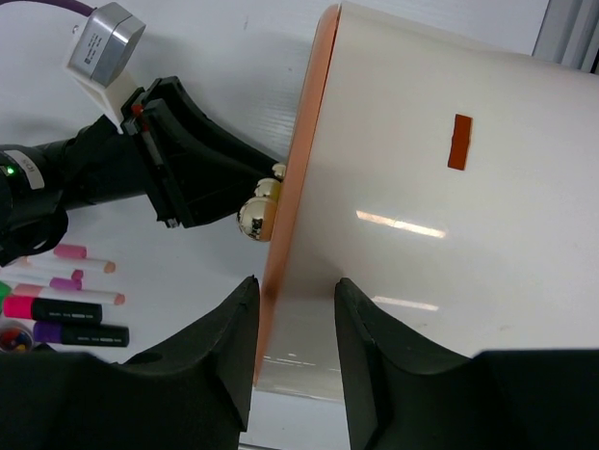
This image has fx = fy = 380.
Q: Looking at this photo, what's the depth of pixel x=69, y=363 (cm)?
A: Roughly 3.3 centimeters.
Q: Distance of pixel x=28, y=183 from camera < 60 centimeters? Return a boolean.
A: True
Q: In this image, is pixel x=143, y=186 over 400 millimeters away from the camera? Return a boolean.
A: False
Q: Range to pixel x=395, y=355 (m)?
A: Roughly 0.074 meters.
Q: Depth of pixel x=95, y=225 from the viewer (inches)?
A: Roughly 16.1 inches.
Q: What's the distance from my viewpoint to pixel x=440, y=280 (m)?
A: Roughly 0.149 meters.
